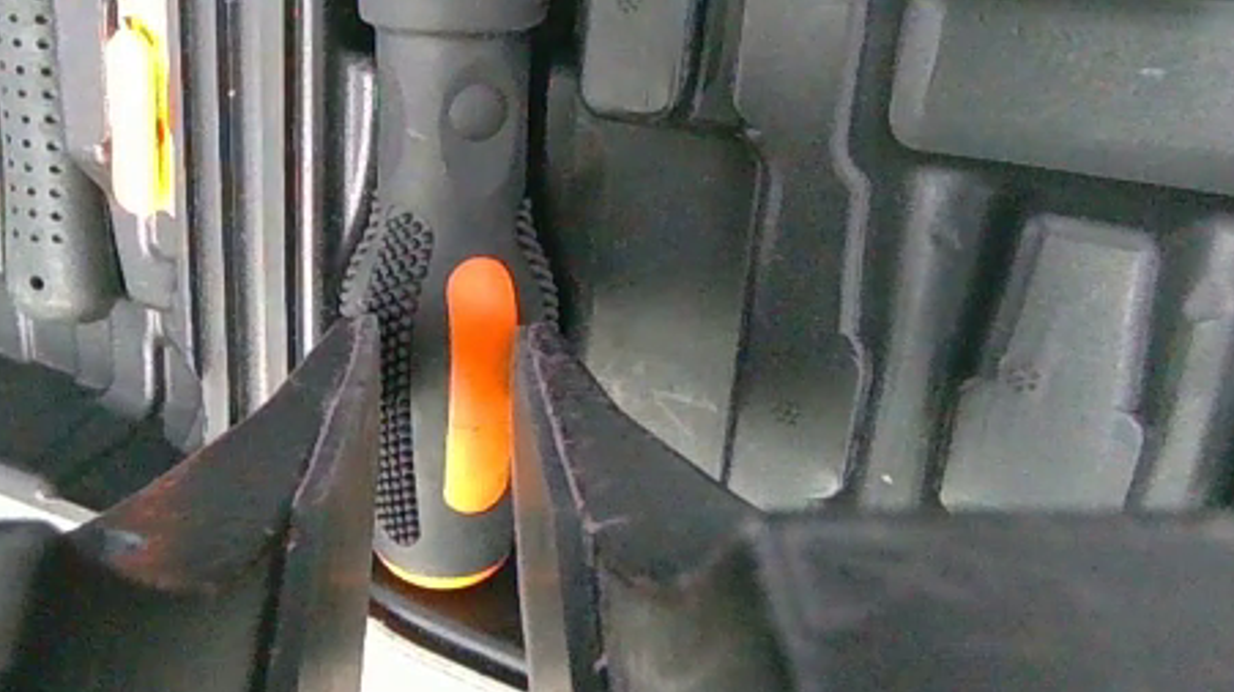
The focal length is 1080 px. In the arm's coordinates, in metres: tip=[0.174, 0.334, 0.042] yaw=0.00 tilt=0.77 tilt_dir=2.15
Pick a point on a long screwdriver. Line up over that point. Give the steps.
Long screwdriver: at (450, 266)
Where the gripper would land: (445, 346)
Offset right in the picture: about 0.003 m
Offset up in the picture: about 0.013 m
Picture right, in the arm's axes = (cos(yaw), sin(yaw)) = (cos(0.00), sin(0.00)) = (1.000, 0.000)
Picture up, in the arm's axes = (-sin(yaw), cos(yaw)) = (0.000, 1.000)
Move = offset right * picture right + offset up * picture up = 0.003 * (1.000, 0.000) + 0.013 * (0.000, 1.000) = (0.003, 0.013) m
New position = tip + move = (0.174, 0.334) + (0.003, 0.013) = (0.177, 0.347) m
Distance to move = sqrt(0.003^2 + 0.013^2) = 0.013 m
Already lined up (within 0.02 m)? 0.013 < 0.02, so yes
